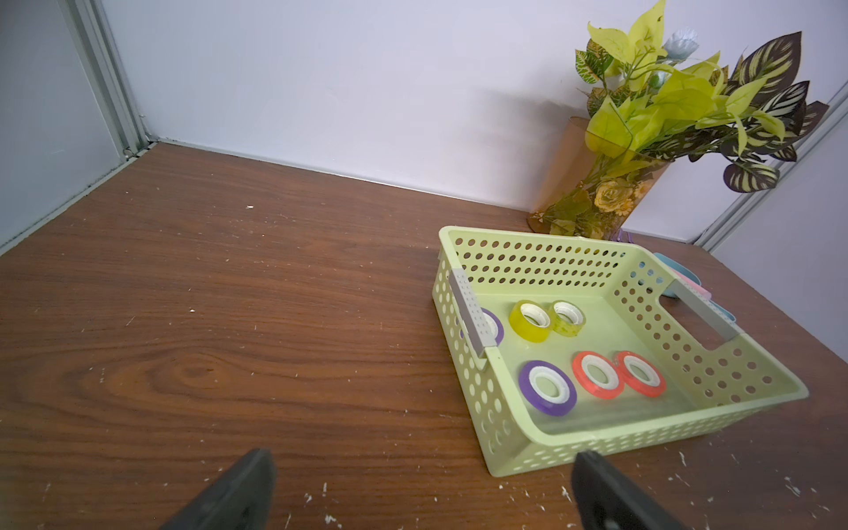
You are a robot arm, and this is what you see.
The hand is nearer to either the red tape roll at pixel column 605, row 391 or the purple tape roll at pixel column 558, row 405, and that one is the purple tape roll.
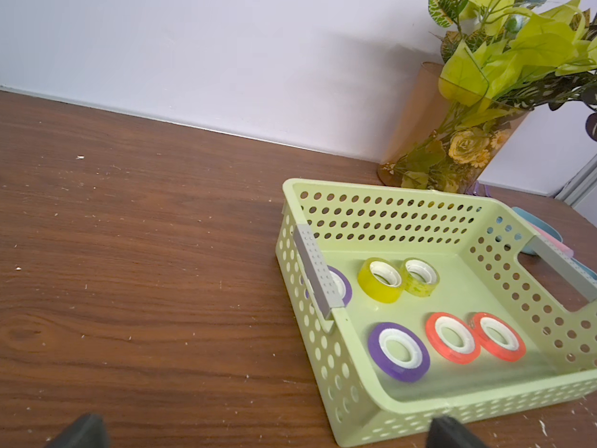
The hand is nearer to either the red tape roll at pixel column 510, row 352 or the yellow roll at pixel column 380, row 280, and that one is the yellow roll.
